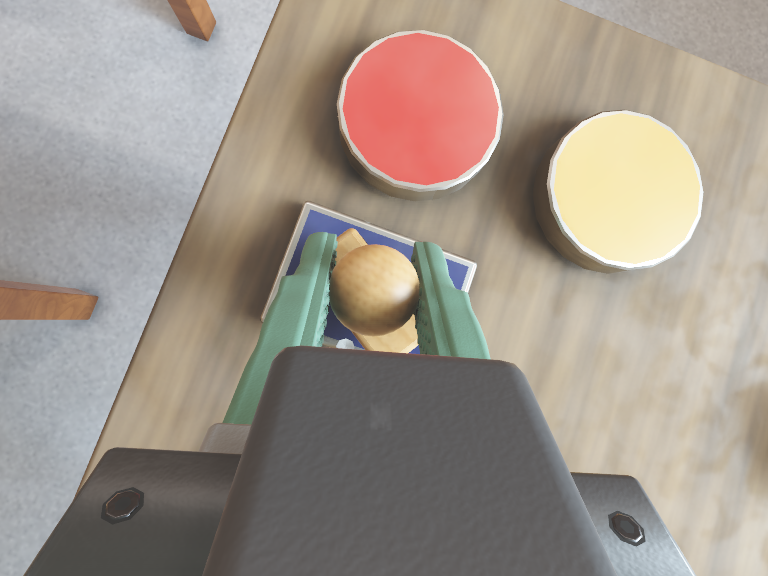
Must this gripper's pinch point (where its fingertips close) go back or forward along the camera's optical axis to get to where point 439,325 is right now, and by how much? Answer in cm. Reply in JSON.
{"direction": "back", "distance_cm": 5.3}

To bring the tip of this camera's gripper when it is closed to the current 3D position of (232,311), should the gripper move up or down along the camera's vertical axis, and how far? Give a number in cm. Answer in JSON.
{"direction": "down", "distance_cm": 2.6}

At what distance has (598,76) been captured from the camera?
252mm

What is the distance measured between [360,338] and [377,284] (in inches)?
2.52

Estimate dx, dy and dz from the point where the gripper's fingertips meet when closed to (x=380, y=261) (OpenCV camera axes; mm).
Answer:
(3, 5, -37)

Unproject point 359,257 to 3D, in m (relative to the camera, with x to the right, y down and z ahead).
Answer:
(-0.008, -0.010, 0.133)

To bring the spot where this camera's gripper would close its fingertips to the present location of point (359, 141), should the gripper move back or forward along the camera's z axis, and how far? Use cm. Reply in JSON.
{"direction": "forward", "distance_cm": 4.8}

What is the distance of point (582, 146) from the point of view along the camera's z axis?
22.6cm

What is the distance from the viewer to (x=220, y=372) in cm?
22.2

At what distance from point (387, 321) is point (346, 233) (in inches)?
2.74

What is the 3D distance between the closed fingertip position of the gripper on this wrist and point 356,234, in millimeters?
26

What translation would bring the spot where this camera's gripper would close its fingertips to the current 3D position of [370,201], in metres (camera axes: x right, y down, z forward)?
(-0.004, -0.036, 0.067)

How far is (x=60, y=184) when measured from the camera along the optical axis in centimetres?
91.8

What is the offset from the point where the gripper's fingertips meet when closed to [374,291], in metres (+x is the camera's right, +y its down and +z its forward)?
(0.001, 0.014, -0.041)

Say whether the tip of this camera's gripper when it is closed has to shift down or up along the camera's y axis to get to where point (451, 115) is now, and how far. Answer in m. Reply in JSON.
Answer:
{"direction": "up", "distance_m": 0.079}

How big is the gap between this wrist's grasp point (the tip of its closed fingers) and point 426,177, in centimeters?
7.2

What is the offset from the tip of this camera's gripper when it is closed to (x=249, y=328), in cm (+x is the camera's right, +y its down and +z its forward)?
(-6.9, 3.5, 5.6)

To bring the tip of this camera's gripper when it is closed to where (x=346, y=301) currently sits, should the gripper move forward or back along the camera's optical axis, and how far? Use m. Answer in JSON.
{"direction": "back", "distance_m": 0.037}

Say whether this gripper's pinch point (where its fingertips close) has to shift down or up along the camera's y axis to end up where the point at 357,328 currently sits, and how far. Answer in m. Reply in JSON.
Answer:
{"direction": "down", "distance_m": 0.026}

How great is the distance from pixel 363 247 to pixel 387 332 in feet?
0.10
